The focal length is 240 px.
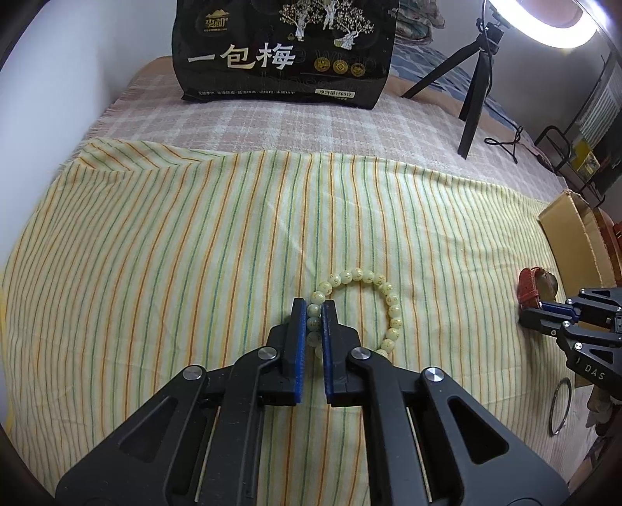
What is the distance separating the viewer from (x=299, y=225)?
149 millimetres

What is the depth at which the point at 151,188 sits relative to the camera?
0.142 meters

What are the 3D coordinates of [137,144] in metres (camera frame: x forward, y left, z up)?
(0.155, 0.153, 0.089)

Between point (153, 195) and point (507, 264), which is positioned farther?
point (507, 264)

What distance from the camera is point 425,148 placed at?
225mm

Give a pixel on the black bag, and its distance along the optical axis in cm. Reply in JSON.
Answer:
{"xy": [284, 51], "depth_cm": 18.3}

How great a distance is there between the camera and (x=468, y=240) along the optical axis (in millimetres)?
170

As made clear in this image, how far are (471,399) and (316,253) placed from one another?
0.112m

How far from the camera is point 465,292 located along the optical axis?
14.7 centimetres

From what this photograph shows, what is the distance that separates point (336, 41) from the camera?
18.0 cm

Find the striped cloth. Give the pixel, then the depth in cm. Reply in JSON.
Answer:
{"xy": [175, 253], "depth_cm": 12.5}

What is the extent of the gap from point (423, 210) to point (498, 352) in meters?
0.130

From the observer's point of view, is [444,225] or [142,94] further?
[142,94]

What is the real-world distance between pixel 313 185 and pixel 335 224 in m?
0.035

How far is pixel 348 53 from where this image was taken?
0.190m

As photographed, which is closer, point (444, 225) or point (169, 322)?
point (169, 322)

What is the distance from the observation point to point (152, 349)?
98 mm

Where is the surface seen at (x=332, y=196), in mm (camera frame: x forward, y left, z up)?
(165, -15, 35)

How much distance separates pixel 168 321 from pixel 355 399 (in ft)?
0.328
